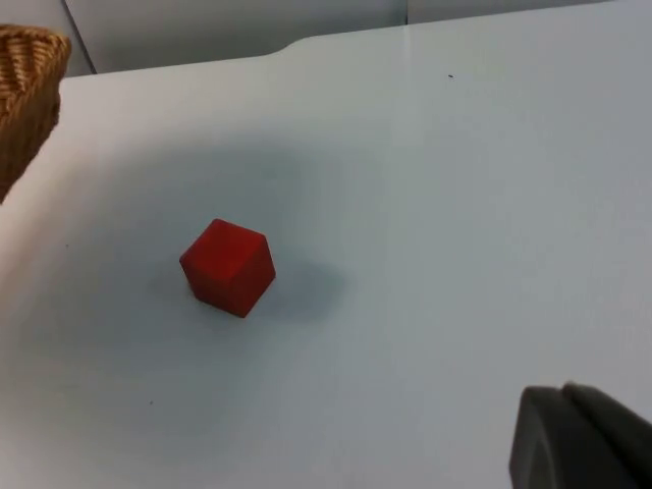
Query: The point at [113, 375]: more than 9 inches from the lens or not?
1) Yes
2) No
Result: 1
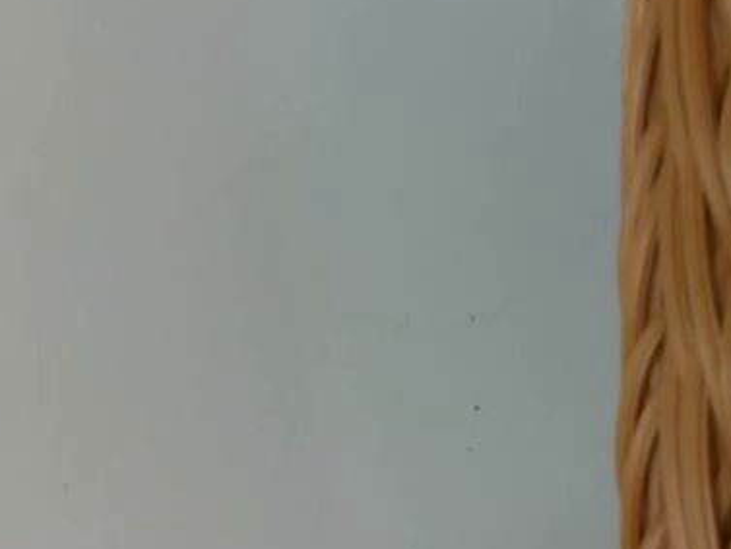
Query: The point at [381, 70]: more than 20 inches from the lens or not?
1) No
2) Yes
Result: 1
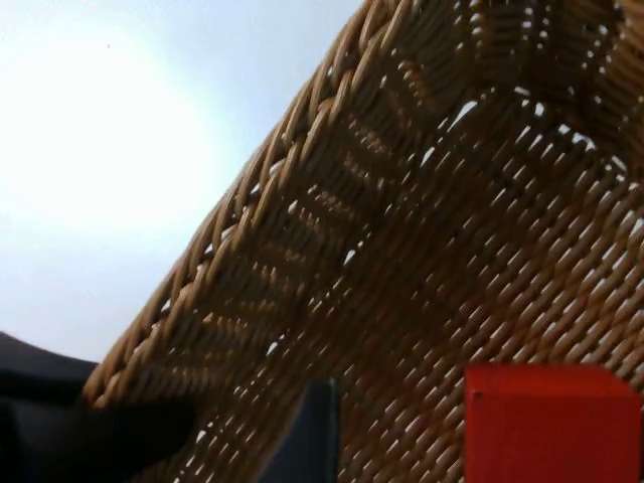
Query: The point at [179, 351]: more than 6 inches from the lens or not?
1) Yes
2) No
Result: 1
